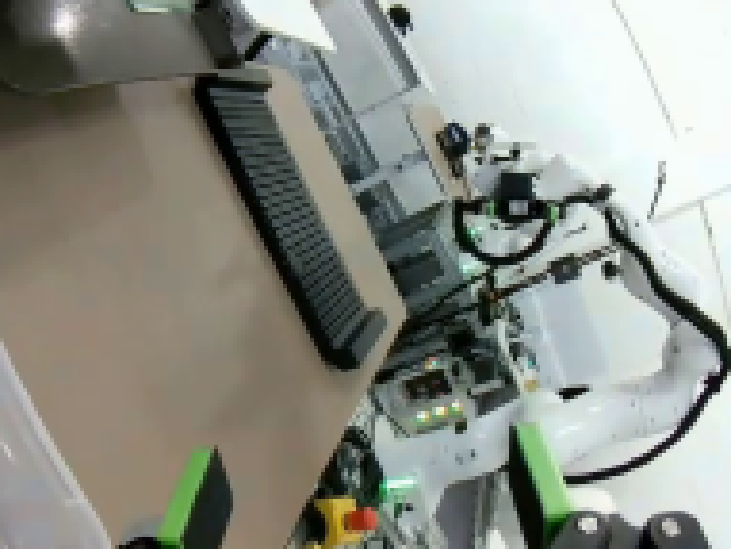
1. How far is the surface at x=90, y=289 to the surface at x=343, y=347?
1.3 feet.
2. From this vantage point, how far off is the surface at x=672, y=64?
11.1 feet.
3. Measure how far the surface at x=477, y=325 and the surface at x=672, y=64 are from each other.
9.1 feet.
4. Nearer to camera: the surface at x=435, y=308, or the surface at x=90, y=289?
The surface at x=90, y=289.
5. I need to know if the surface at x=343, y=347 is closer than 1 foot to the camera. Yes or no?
No.
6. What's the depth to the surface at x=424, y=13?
12.4 feet.
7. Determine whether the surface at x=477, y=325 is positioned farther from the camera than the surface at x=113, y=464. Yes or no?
Yes.
